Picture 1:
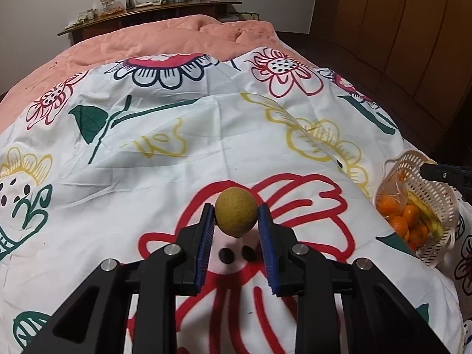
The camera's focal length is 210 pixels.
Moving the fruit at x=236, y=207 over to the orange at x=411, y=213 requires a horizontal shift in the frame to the right.
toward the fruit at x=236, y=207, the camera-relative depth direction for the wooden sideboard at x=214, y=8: closer
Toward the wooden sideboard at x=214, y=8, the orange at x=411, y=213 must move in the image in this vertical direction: up.
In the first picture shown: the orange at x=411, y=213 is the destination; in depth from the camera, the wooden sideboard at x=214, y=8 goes closer
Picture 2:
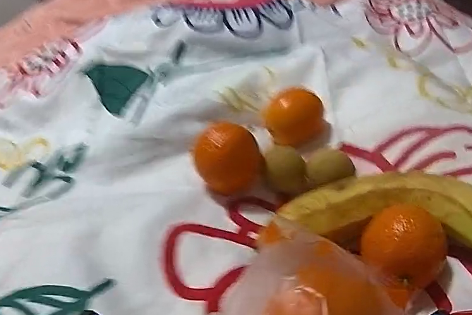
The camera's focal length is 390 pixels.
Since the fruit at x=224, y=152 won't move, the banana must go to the left in the image to meet it.
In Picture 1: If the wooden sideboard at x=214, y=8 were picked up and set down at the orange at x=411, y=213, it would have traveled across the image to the right.
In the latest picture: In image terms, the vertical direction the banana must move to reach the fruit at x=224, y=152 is up.
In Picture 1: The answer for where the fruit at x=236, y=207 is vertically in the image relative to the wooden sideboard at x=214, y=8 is down.
